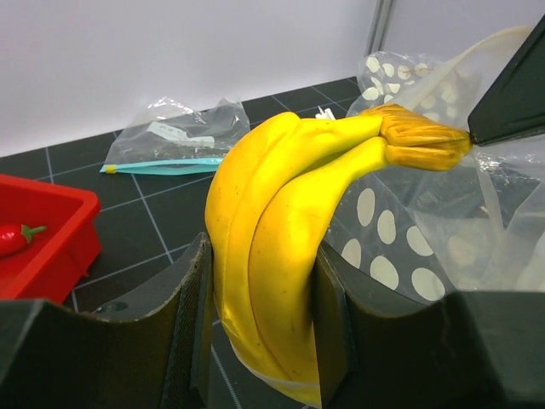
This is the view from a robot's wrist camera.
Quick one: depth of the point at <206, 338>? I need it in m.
Its depth is about 0.112 m.

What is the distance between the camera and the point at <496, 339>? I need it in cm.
It's about 3.4 cm away.

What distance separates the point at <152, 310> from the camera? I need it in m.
Somewhere near 0.070 m.

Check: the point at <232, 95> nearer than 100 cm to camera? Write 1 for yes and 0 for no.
1

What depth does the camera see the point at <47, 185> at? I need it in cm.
Close to 35.2 cm.

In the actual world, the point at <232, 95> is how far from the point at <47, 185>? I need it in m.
Approximately 0.414 m.

